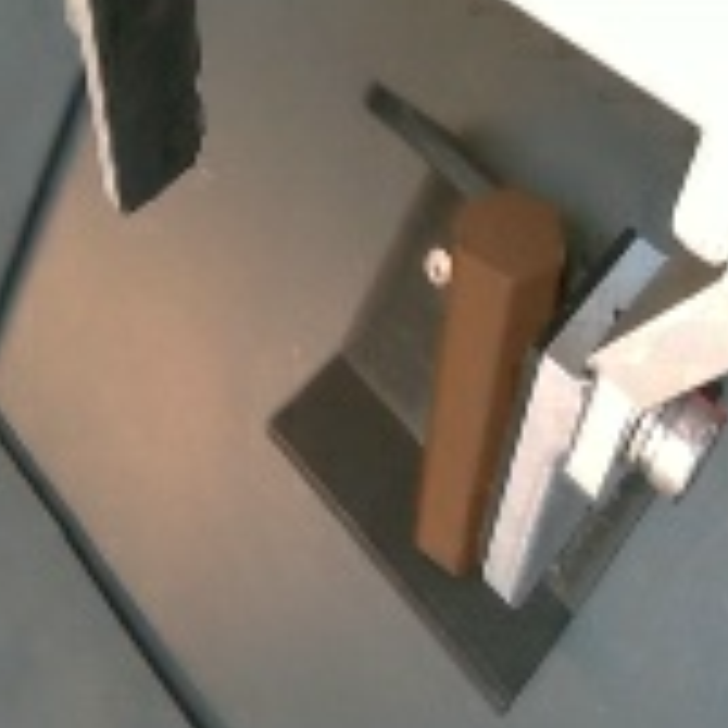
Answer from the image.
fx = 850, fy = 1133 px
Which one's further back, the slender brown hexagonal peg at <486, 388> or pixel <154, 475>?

pixel <154, 475>

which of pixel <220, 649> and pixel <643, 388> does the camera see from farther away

pixel <220, 649>

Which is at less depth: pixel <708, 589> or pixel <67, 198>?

pixel <708, 589>

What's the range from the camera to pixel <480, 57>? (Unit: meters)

0.332 m

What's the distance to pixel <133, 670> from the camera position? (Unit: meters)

0.385 m

